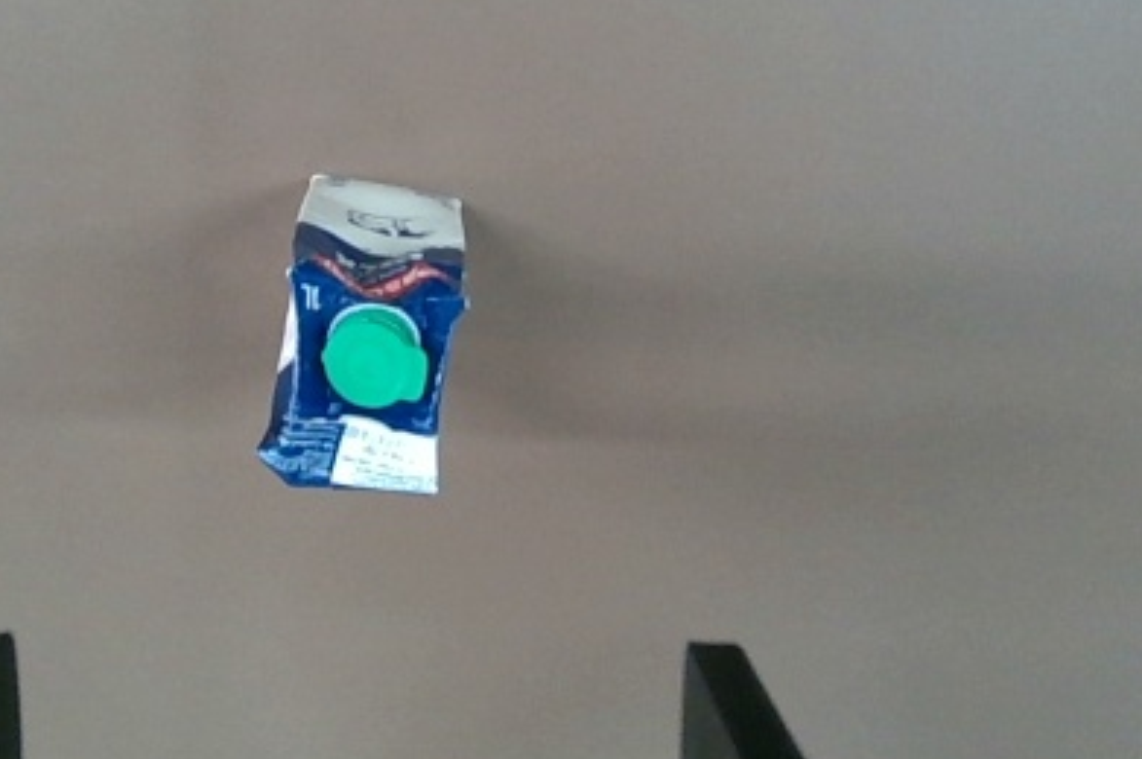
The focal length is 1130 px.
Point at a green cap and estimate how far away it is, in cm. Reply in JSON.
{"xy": [375, 348], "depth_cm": 37.7}
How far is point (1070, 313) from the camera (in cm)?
58.0
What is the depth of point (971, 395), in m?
0.590
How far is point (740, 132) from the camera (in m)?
0.554
